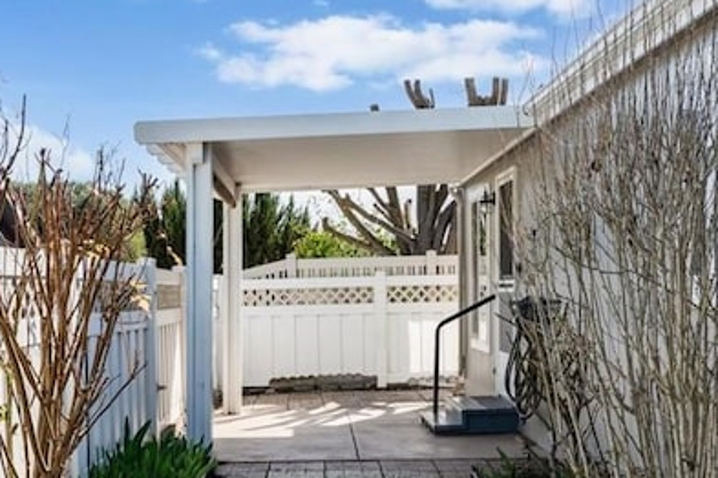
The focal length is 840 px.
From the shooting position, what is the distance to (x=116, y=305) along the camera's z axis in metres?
3.81

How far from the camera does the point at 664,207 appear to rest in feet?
8.99

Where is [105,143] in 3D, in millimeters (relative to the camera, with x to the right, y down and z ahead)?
(-1221, -459, 4071)

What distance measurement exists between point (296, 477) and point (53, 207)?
3195 millimetres

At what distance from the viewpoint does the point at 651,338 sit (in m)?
2.80

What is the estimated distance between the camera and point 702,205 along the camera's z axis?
107 inches

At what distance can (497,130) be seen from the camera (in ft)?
20.5

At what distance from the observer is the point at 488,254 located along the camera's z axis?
838 cm

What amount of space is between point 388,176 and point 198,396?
12.0ft

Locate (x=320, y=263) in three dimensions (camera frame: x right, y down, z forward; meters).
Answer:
(-0.53, 0.35, 11.67)

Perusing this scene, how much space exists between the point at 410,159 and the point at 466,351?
2.67 metres

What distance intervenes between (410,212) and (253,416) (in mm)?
10200

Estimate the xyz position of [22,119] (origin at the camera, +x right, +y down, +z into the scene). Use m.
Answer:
(-1.30, -0.46, 3.29)

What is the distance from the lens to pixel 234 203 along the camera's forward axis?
9160 millimetres

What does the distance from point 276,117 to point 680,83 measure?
367 cm

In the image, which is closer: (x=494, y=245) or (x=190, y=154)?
(x=190, y=154)

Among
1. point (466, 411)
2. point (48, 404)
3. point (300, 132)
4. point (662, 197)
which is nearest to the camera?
point (662, 197)

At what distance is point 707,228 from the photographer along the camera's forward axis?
9.07ft

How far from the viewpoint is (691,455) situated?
2.64m

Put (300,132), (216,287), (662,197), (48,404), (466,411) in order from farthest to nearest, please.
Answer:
(216,287), (466,411), (300,132), (48,404), (662,197)

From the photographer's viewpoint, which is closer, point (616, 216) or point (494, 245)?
point (616, 216)

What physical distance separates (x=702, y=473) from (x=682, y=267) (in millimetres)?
657

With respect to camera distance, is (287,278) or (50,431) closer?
(50,431)
